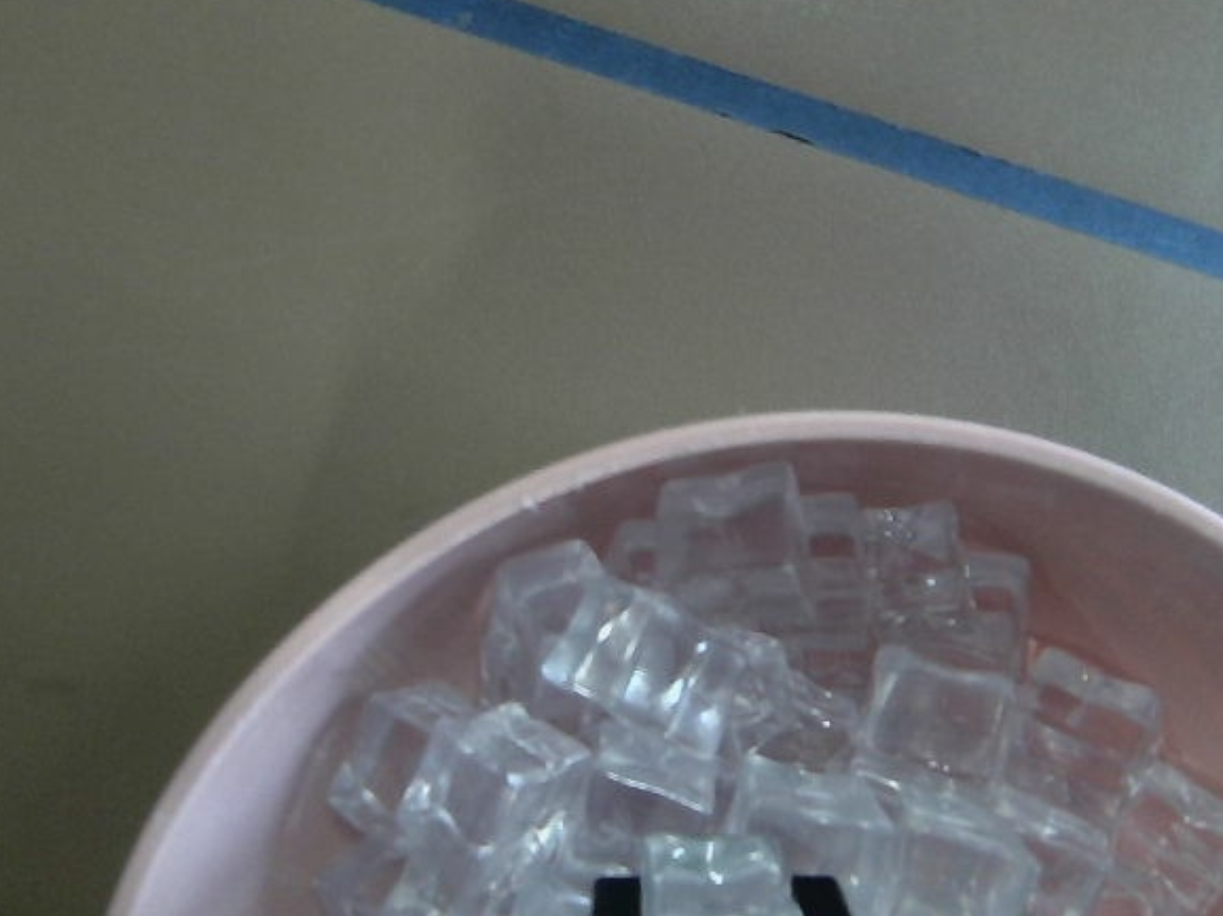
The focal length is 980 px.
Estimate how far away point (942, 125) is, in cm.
21.9
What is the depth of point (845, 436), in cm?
12.4
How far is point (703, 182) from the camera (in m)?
0.218
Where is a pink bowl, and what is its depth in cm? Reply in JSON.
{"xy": [1150, 584], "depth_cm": 15.6}
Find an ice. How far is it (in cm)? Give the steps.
Pixel: (722, 876)
Opposite edges: (642, 875), (786, 875)
Span in pixels = 786 - 642 = 144 px
Real span ~ 2.2 cm
Distance from the camera = focal length * real span / span in pixels = 980 * 2.2 / 144 = 15.0 cm
